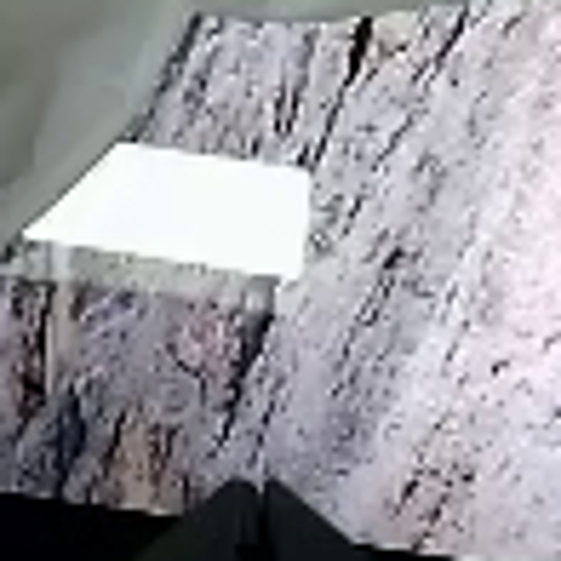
(1) please estimate depth for point (415,289)
No need to be exact. Say it as you would aloud.
Solution: sixteen inches
(2) What's the z-distance of point (334,306) from the camera? No need to be exact. Say it as you would aloud.
Solution: sixteen inches
(3) Say the depth of point (123,31). No need to be exact. Say it as you would aloud.
Solution: sixteen inches
(4) What depth would a depth sensor at the camera report for point (403,249)? No need to be exact. Say it as you would aloud.
Solution: sixteen inches
